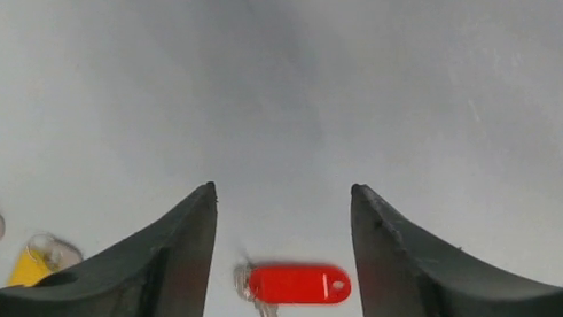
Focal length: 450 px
If the photo were cut along a vertical line running between the red-headed key at pixel 300,283 and the yellow key at pixel 32,264, which piece would hold the yellow key at pixel 32,264, the left or right one?
left

If the arm carries something sideways from the yellow key at pixel 32,264 to the red-headed key at pixel 300,283, which direction does it move across the picture, right or left?
right

